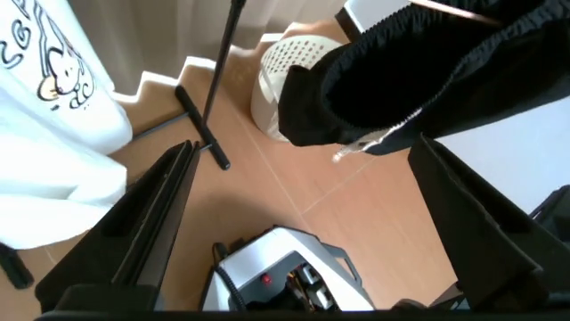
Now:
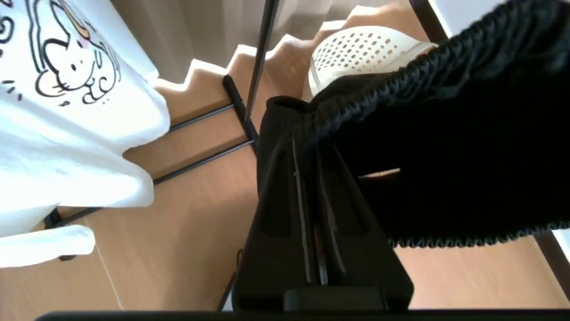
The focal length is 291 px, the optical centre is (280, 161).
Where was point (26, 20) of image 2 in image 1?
[37, 30]
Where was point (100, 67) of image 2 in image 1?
[83, 74]
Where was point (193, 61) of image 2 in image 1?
[143, 73]
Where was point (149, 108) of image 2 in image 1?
[115, 116]
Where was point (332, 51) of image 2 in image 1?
[275, 58]
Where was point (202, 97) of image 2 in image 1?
[155, 107]
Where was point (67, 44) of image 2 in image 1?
[62, 52]
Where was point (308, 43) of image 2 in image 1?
[252, 52]
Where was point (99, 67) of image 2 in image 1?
[82, 74]
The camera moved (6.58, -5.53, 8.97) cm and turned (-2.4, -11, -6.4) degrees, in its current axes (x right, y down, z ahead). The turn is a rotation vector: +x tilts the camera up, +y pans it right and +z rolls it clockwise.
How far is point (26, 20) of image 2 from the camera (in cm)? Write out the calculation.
Match in image 1: (37, 30)
Lens distortion: small
Without the rotation = (37, 30) rotated by (2.4, 11, 6.4) degrees = (130, 11)
Disparity in x = 130 - 26 = 104 px
Pixels from centre = 130 - 280 = -150 px
Depth = (focal length · move right - pixels from centre · move ahead) / disparity = (291 · 6.58 - (-150) · 8.97) / 104 = (1914.78 - (-1345.5)) / 104 = 3260.28 / 104 = 31.3 cm
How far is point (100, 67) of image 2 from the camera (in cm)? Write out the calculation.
Match in image 1: (83, 74)
Lens distortion: small
Without the rotation = (83, 74) rotated by (2.4, 11, 6.4) degrees = (164, 53)
Disparity in x = 164 - 100 = 64 px
Pixels from centre = 164 - 280 = -116 px
Depth = (focal length · move right - pixels from centre · move ahead) / disparity = (291 · 6.58 - (-116) · 8.97) / 64 = (1914.78 - (-1040.52)) / 64 = 2955.3 / 64 = 46.2 cm
